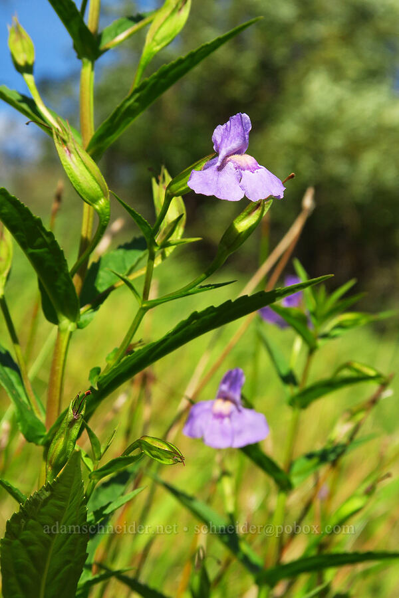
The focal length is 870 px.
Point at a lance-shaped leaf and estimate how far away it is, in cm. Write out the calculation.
Position in the image: (188, 334)
Edge pixels: (88, 400), (328, 276)
Apparent size = sqrt((328 - 88)^2 + (400 - 276)^2) = 270 px
True size: about 7.0 cm
Depth = focal length * true size / apparent size = 870 * 7.0 / 270 = 22.6 cm
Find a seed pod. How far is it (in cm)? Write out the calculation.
Position in the image: (20, 48)
Edge pixels: (13, 16), (27, 72)
Apparent size = sqrt((27 - 13)^2 + (72 - 16)^2) = 58 px
True size: about 1.8 cm
Depth = focal length * true size / apparent size = 870 * 1.8 / 58 = 27.0 cm
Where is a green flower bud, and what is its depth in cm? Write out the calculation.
Position in the image: (81, 170)
Edge pixels: (58, 121), (106, 210)
Apparent size = sqrt((106 - 58)^2 + (210 - 121)^2) = 101 px
True size: about 2.6 cm
Depth = focal length * true size / apparent size = 870 * 2.6 / 101 = 22.4 cm
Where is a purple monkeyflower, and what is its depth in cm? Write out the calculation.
Position in the image: (235, 167)
Edge pixels: (217, 126), (251, 200)
Apparent size = sqrt((251 - 217)^2 + (200 - 126)^2) = 81 px
True size: about 2.1 cm
Depth = focal length * true size / apparent size = 870 * 2.1 / 81 = 22.6 cm
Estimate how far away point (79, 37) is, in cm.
25.7
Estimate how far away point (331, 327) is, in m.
0.329
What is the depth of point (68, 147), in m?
0.227
